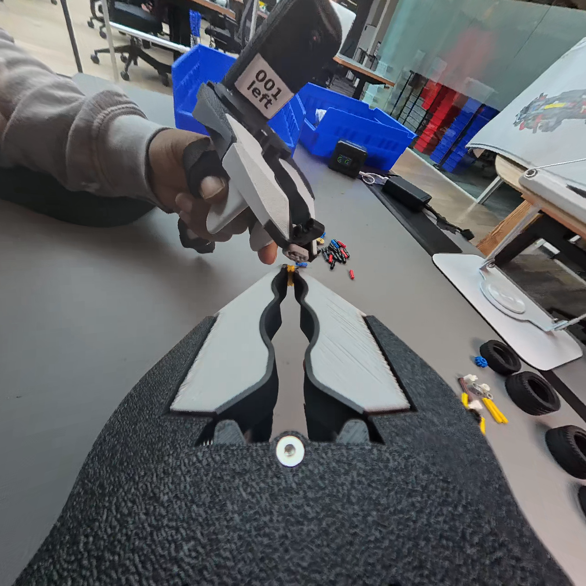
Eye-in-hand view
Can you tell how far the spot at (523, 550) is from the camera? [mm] 42 millimeters
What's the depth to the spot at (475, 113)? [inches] 145.4 inches
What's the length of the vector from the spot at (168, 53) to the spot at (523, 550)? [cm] 449.1 centimeters
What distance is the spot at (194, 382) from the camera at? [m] 0.070 meters
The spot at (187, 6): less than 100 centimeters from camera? No
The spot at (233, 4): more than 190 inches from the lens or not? No
